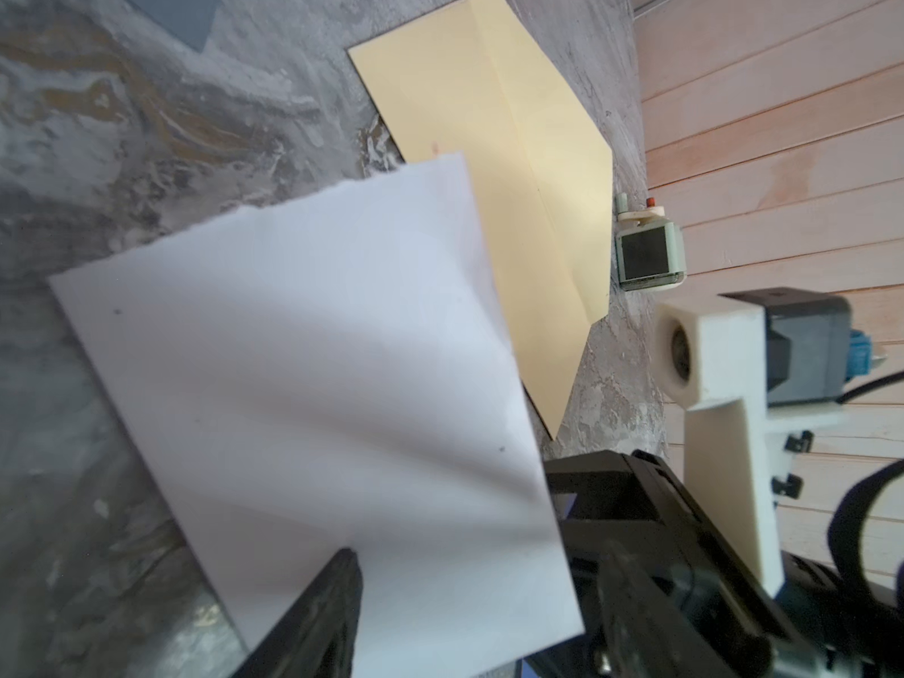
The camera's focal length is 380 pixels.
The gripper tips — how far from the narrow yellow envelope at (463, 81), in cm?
about 19.8 cm
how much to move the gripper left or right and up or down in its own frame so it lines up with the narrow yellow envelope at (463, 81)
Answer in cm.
left by 0.9 cm, then up by 11.1 cm
